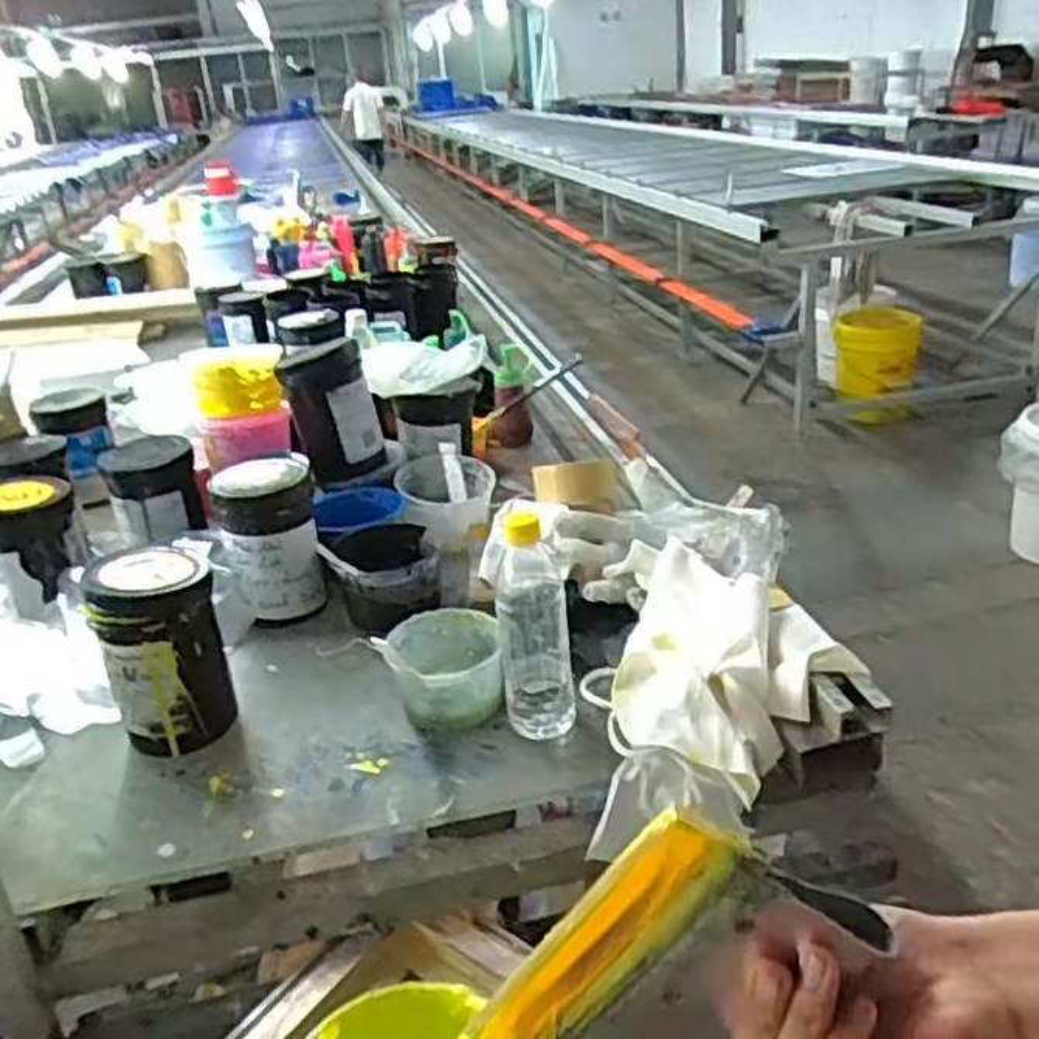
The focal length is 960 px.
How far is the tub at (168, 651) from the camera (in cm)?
89.3
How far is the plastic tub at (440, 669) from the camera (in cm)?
92.7
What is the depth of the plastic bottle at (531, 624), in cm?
84.6
